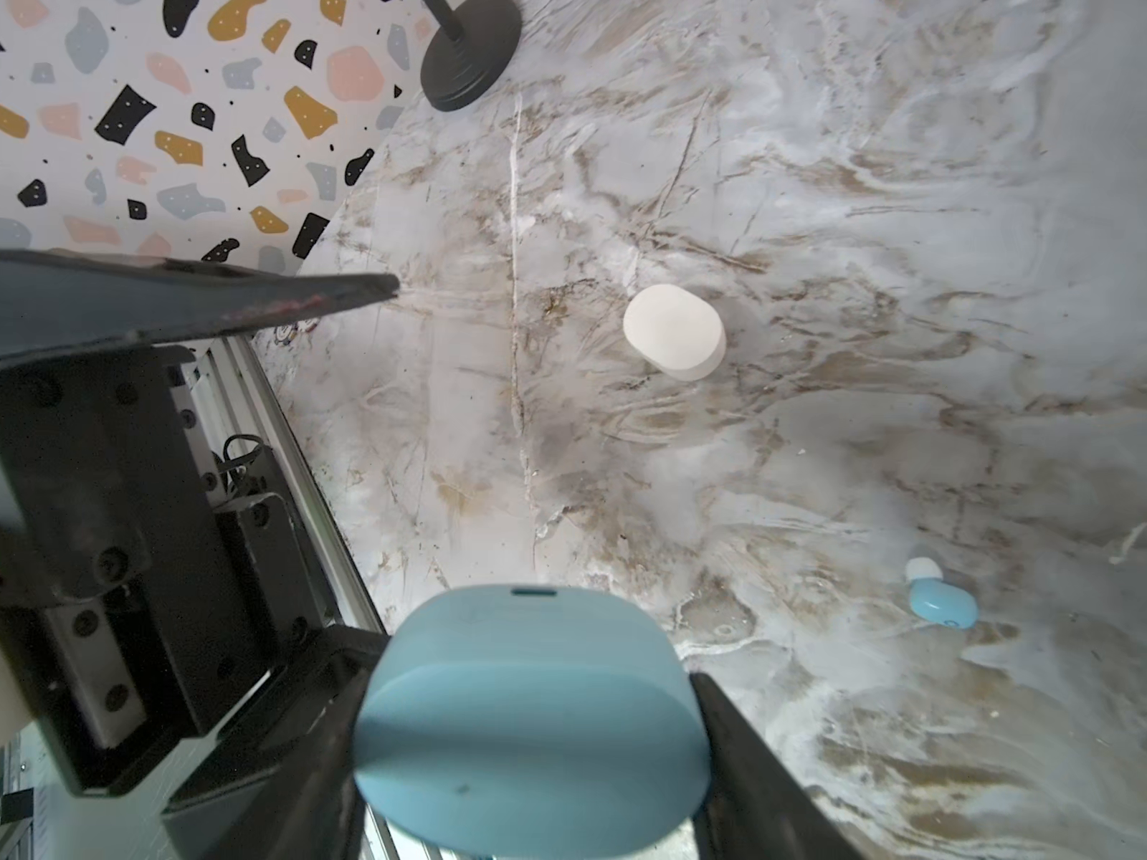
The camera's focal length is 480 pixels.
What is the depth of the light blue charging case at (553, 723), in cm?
7.5
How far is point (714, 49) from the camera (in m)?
0.331
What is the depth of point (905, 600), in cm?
20.7
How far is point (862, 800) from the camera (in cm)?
19.8
